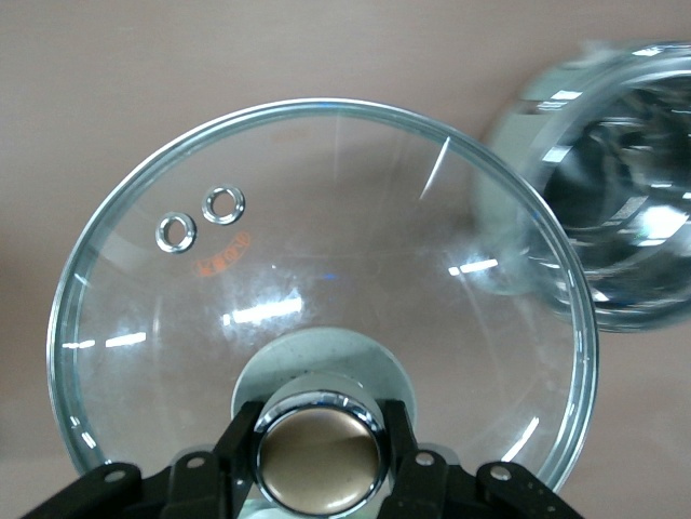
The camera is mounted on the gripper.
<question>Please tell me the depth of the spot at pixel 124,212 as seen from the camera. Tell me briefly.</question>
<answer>18.7 cm, roughly.</answer>
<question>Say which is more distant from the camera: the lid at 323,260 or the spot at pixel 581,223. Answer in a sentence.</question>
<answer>The spot at pixel 581,223 is the farther one.</answer>
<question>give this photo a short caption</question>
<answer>gripper over a round glass lid</answer>
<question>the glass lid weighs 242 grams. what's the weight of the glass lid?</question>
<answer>242 grams</answer>
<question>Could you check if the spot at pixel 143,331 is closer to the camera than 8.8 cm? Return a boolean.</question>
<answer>False</answer>
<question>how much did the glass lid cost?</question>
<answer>i can't tell its price from a photo.</answer>
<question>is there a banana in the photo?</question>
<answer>no, there isn't</answer>
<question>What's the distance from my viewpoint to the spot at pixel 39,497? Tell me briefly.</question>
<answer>Approximately 69.0 cm.</answer>
